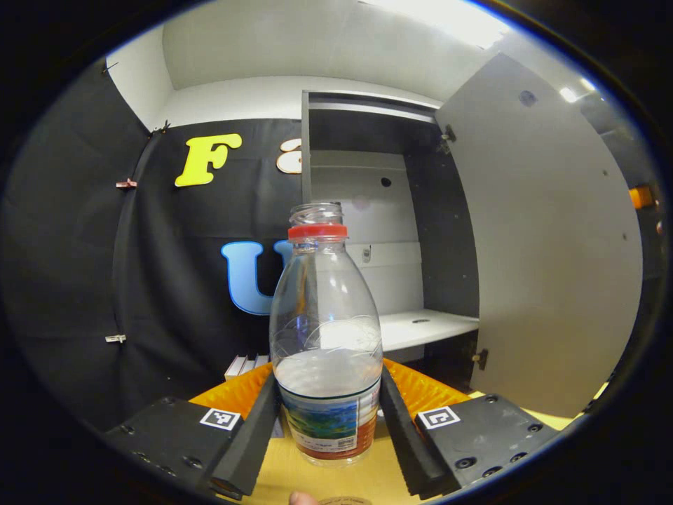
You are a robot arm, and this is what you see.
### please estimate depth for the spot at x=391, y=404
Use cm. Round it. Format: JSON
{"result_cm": 9}

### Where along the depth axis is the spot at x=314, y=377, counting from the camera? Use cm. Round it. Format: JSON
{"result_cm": 9}

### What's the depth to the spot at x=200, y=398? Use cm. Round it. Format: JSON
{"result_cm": 8}

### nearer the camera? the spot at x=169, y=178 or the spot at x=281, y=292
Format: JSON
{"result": "spot at x=281, y=292"}

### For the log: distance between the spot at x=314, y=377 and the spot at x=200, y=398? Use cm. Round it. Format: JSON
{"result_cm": 7}

